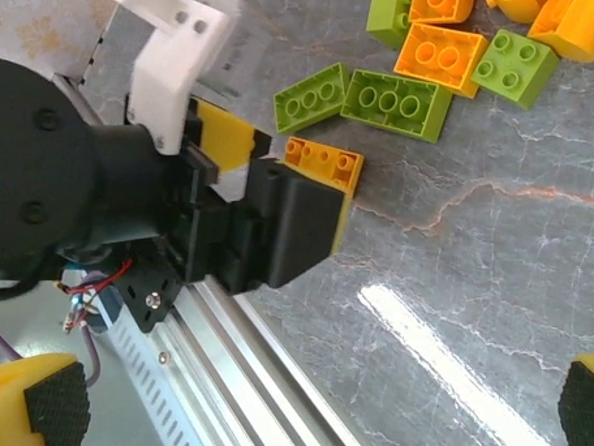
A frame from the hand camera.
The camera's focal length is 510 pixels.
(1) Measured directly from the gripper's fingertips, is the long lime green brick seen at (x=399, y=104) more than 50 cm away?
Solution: No.
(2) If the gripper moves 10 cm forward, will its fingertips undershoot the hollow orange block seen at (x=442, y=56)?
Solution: Yes.
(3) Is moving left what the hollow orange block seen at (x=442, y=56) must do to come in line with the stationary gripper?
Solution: Yes.
